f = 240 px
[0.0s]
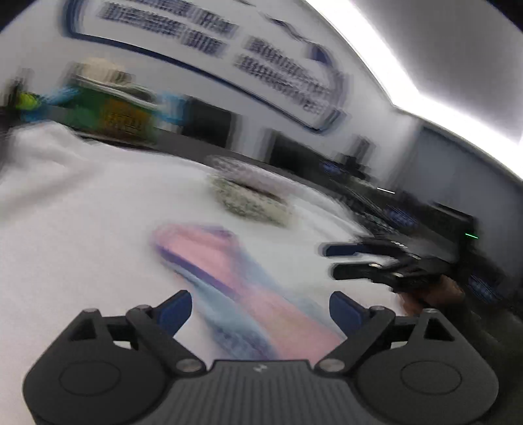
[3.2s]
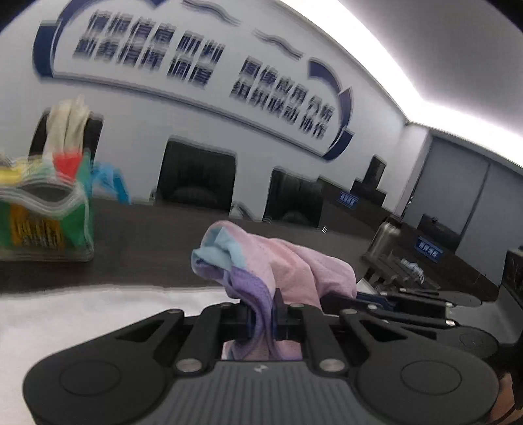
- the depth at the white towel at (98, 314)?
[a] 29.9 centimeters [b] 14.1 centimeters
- a
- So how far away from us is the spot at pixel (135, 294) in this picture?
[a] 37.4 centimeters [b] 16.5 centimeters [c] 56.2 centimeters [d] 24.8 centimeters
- a
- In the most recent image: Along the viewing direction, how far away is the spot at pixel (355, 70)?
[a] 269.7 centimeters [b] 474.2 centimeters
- a
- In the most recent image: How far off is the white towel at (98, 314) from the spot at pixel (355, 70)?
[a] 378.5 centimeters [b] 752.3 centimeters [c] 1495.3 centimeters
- a
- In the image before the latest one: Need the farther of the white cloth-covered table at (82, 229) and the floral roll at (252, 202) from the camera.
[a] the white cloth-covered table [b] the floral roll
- b
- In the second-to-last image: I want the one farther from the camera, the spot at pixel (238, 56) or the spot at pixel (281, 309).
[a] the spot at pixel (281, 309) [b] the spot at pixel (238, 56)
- b
